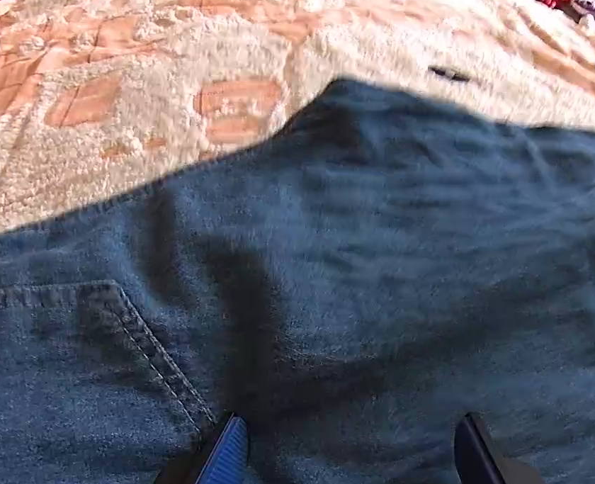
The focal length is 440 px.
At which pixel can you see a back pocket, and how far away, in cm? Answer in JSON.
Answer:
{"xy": [16, 376], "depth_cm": 10.2}

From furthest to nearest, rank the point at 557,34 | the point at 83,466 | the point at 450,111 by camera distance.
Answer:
the point at 557,34 > the point at 450,111 > the point at 83,466

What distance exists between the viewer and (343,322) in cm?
13.0

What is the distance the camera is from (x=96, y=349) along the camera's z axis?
0.114 m

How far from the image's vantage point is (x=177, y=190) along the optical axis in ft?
0.518

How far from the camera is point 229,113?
218 mm

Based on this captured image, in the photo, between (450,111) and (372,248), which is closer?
(372,248)

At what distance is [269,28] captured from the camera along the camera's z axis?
303mm

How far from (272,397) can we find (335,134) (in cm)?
11.0

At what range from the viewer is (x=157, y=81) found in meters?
0.238

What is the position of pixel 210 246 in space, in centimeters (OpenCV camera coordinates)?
(-2.8, 0.1, 14.0)

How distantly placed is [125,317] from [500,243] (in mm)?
137

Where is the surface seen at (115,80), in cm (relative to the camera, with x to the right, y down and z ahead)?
(-11.2, -10.2, 24.0)

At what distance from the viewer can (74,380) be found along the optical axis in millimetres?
107

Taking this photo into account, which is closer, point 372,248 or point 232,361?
point 232,361

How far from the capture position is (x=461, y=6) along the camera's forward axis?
0.430 meters

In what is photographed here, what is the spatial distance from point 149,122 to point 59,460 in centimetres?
16.7

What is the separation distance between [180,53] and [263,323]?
21.6cm
